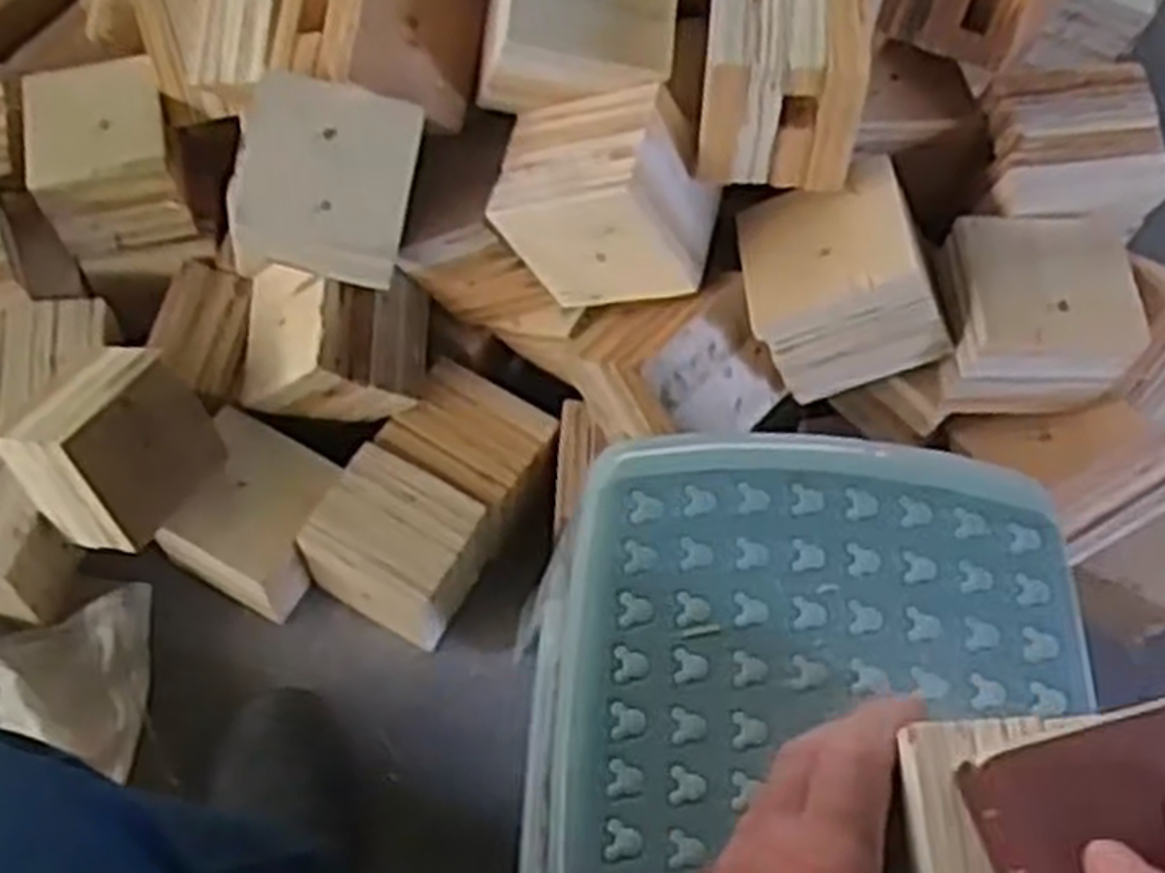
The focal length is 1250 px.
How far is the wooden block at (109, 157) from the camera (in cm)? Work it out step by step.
Endpoints: (87, 64), (122, 250)
Actual size ≈ 13.1 cm
Size in pixels = √((122 - 87)² + (250 - 64)²) = 189 px
Depth = focal length · actual size / size in pixels = 1250 · 13.1 / 189 = 86.6 cm
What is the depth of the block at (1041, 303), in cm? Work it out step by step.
Endpoints: (945, 313), (1146, 315)
Actual size ≈ 11.5 cm
Size in pixels = √((1146 - 945)² + (315 - 313)²) = 201 px
Depth = focal length · actual size / size in pixels = 1250 · 11.5 / 201 = 71.5 cm
